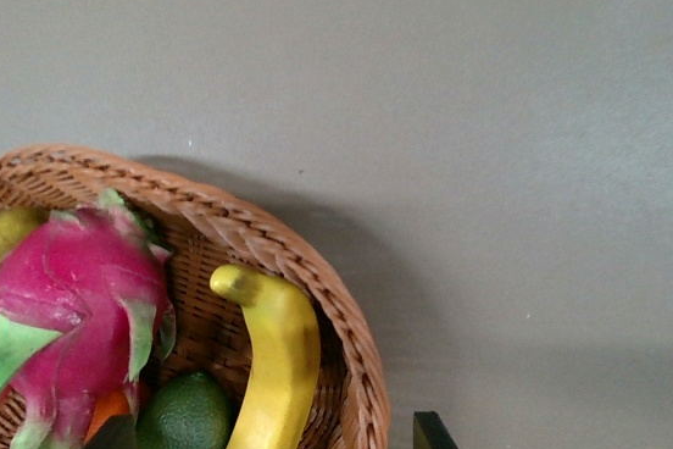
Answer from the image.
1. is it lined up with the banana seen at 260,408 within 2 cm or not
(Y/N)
N
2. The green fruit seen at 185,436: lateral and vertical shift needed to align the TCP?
Left by 6.1 cm, down by 6.5 cm
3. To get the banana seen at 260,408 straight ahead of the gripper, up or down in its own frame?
Down
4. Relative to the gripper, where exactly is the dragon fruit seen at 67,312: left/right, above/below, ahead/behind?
Left by 11.8 cm, up by 1.6 cm, forward by 9.5 cm
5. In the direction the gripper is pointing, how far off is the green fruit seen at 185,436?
11.4 cm
